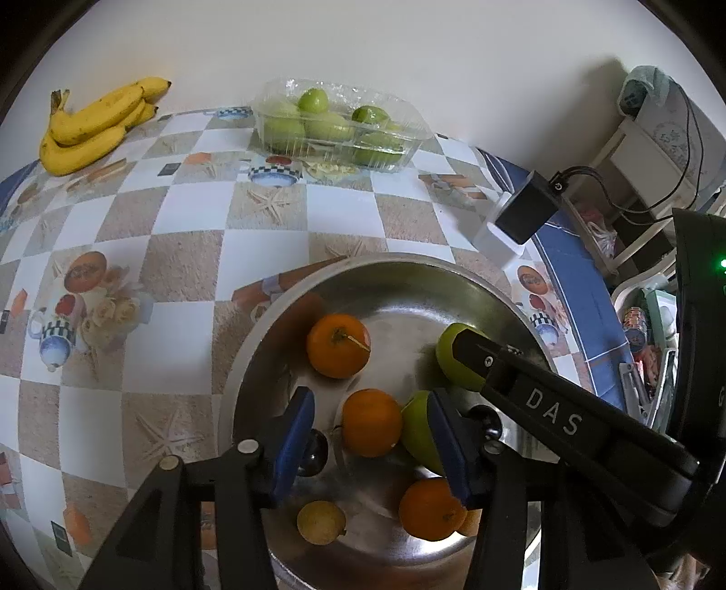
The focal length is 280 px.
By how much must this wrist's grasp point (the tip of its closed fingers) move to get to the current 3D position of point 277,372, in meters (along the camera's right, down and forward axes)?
(-0.050, -0.005, 0.019)

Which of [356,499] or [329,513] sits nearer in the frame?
[329,513]

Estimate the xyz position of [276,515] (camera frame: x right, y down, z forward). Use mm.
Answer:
(-47, 101, 111)

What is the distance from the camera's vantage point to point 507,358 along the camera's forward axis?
0.271ft

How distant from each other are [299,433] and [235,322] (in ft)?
0.34

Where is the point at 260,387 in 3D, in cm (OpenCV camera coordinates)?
(-5.6, 3.6, 13.6)

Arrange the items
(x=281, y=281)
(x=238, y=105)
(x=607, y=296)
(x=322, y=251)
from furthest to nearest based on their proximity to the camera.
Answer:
(x=607, y=296), (x=238, y=105), (x=322, y=251), (x=281, y=281)

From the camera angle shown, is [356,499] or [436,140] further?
[436,140]

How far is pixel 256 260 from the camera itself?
0.19m

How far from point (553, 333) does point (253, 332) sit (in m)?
0.28

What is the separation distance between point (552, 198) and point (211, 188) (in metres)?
0.31

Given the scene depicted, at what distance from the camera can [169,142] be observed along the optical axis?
218mm

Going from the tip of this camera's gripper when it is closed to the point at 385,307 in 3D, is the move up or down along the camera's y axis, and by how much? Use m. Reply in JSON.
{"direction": "up", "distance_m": 0.043}

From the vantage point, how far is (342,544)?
0.405 ft

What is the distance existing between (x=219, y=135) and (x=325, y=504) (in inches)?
14.49

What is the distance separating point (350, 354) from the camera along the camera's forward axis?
0.15 meters

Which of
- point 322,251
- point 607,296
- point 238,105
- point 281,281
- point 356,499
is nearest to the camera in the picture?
point 356,499

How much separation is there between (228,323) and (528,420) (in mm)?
168

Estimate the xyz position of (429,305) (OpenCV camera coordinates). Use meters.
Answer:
(0.046, -0.011, 0.206)

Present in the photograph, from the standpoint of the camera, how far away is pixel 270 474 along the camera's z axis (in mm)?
66

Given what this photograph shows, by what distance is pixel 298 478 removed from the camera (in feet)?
0.45

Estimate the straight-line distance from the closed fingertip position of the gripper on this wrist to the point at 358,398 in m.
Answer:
0.01

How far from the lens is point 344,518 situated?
121mm

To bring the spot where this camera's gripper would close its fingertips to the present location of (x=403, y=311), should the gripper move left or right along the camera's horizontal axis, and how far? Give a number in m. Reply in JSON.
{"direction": "right", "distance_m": 0.026}

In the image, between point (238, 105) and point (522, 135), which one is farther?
point (522, 135)

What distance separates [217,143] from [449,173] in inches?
11.52

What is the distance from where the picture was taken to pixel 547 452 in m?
0.17
